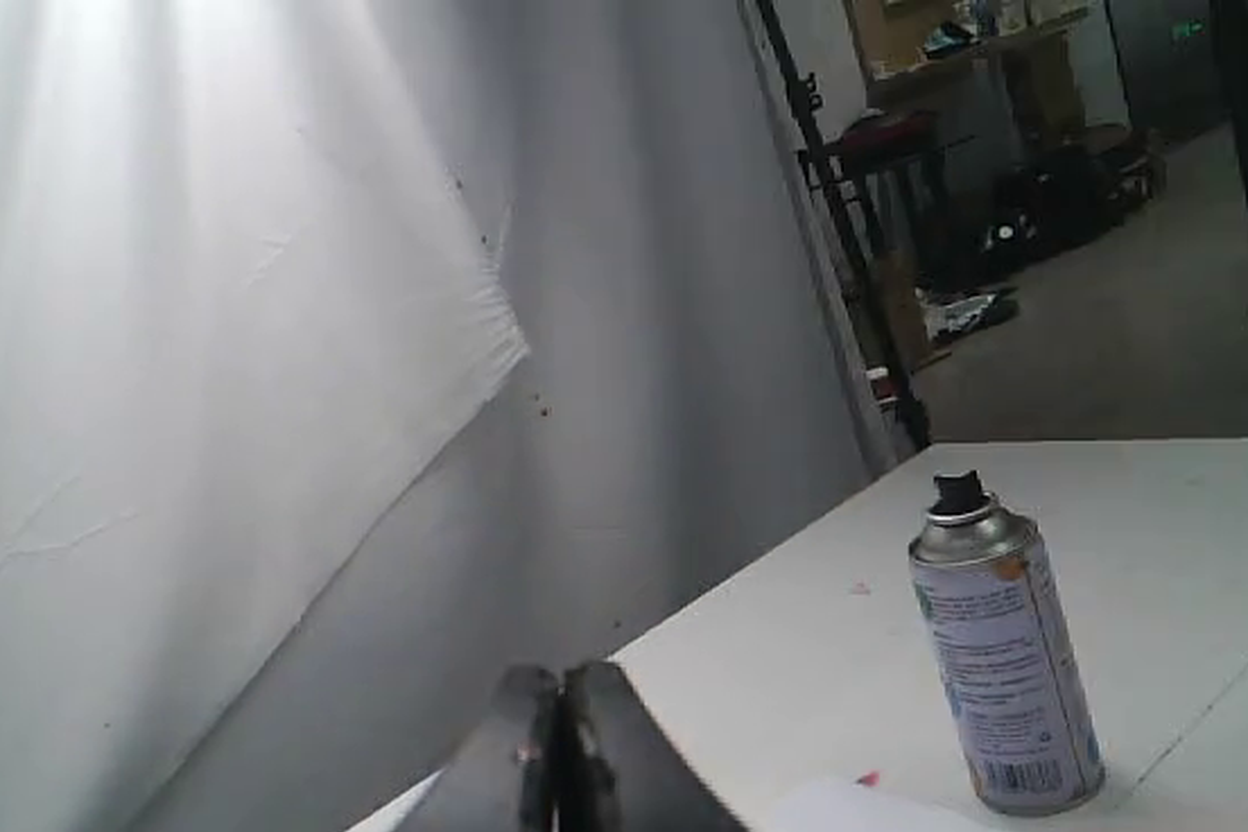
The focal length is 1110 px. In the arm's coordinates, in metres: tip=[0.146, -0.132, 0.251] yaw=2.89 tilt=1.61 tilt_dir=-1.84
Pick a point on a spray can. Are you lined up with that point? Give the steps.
Spray can: pixel (1004, 661)
Going straight down, the gripper lands: below the picture
Gap right in the picture ≈ 0.144 m
Gap up in the picture ≈ 0.352 m
Picture right, in the arm's axes = (cos(yaw), sin(yaw)) = (cos(2.89), sin(2.89)) = (-0.969, 0.249)
Picture up, in the arm's axes = (-sin(yaw), cos(yaw)) = (-0.249, -0.969)
Move = gap right × picture right + gap up × picture up = 0.144 × (-0.969, 0.249) + 0.352 × (-0.249, -0.969) = (-0.227, -0.305) m
Goal = tip + move = (0.146, -0.132) + (-0.227, -0.305) = (-0.081, -0.437) m
Length of the move = √((-0.227)² + (-0.305)²) = 0.380 m
Lined up (within 0.02 m)? 0.380 ≥ 0.02, so no
